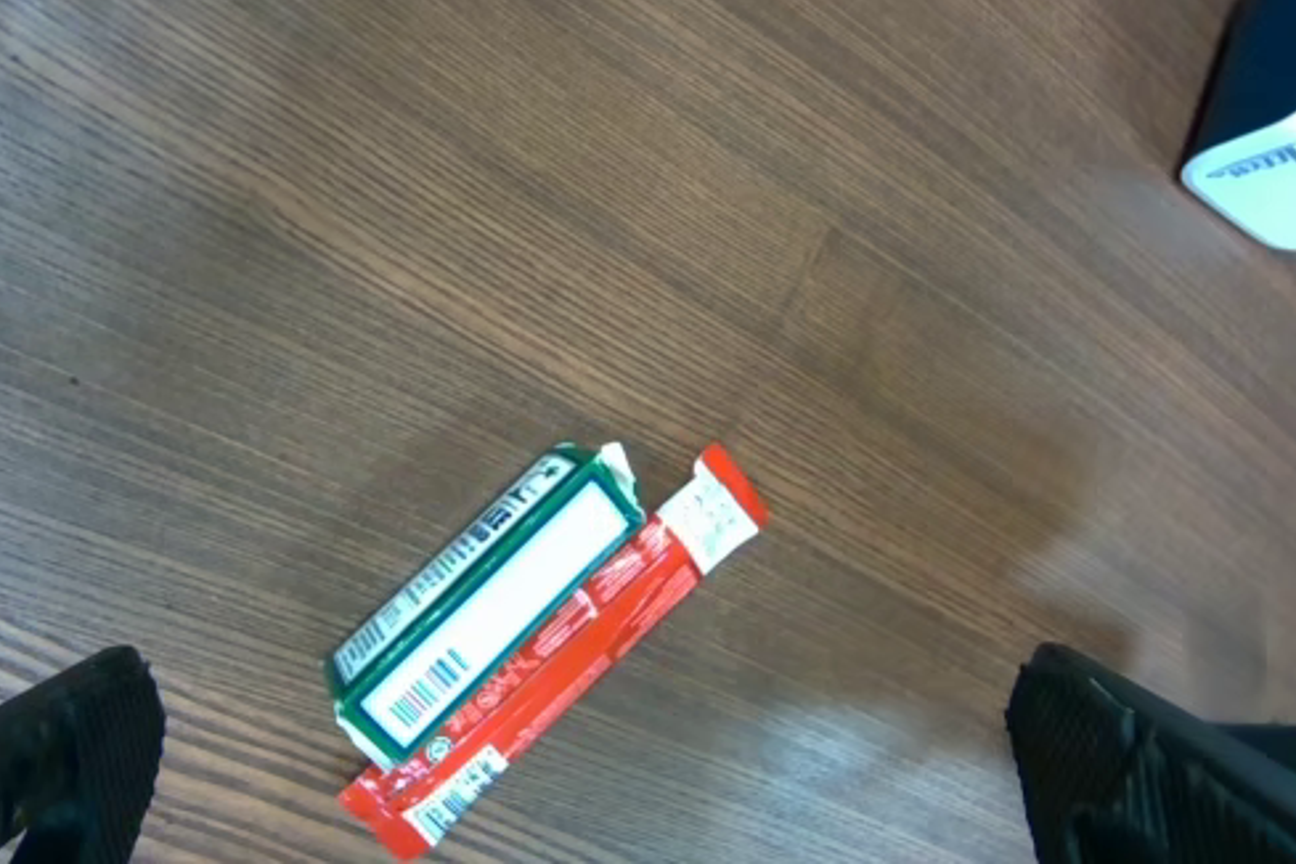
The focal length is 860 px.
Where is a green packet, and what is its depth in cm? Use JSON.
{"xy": [443, 634], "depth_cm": 22.3}
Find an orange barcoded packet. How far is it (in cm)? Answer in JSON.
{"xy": [409, 801], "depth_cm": 24.7}
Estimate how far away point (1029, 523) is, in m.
0.338
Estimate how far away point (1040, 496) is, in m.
0.340
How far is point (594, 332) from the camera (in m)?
0.273
